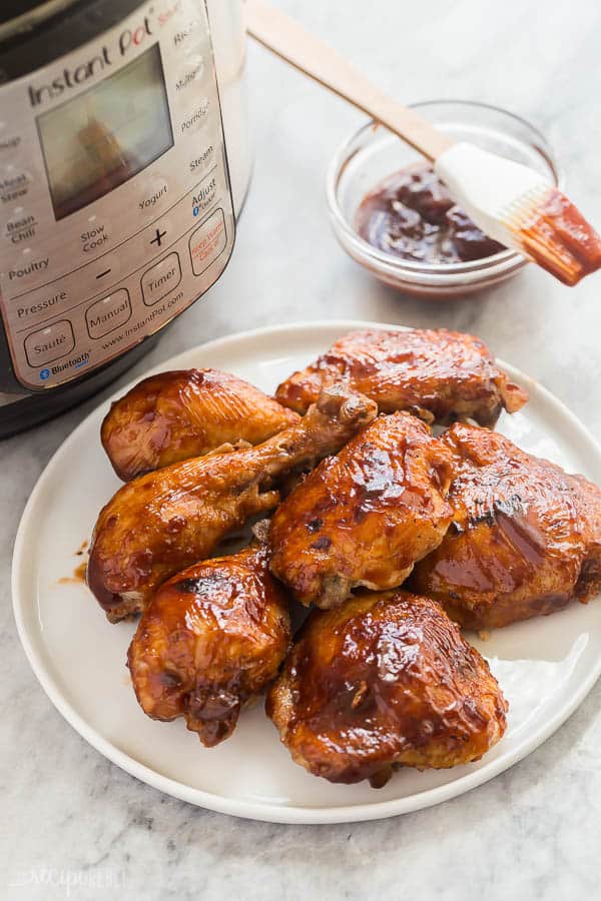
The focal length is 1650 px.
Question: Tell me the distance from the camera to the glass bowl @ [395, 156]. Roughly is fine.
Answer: 84 cm

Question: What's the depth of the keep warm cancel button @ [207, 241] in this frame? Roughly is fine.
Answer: 66 cm

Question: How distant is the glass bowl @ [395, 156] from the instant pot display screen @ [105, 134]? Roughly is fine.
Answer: 28 cm

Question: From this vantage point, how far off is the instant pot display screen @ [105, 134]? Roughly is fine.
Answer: 59 cm

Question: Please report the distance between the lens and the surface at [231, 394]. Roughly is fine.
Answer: 68 cm

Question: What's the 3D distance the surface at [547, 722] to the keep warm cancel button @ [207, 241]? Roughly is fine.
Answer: 23 cm

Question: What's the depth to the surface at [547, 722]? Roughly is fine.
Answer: 62 cm

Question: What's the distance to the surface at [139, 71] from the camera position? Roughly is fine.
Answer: 58 cm

